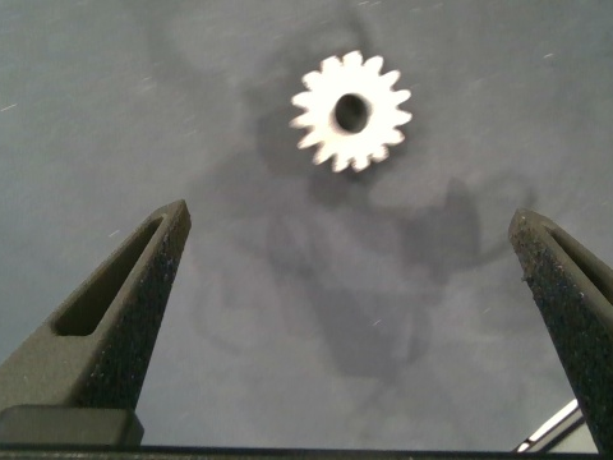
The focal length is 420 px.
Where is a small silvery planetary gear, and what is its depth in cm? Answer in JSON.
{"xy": [354, 116], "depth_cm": 16.0}
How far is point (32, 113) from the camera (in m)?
0.169
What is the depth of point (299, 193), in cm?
18.7
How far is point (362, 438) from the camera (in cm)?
23.7
